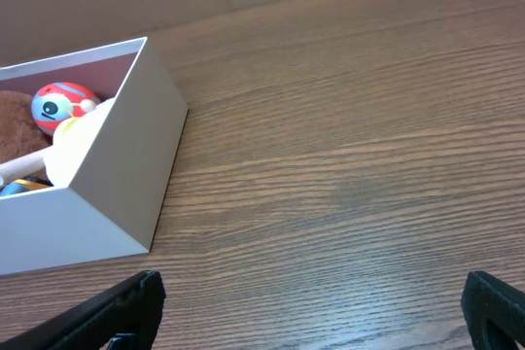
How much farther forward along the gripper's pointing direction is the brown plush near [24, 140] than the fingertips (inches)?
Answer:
Roughly 7.9 in ahead of the tips.
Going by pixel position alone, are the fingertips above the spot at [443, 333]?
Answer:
Yes.
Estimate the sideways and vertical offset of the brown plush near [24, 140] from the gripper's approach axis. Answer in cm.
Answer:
Move 26.4 cm left and 2.1 cm down.
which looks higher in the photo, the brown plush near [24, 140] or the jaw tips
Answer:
In the photo, the brown plush near [24, 140] appears higher than the jaw tips.
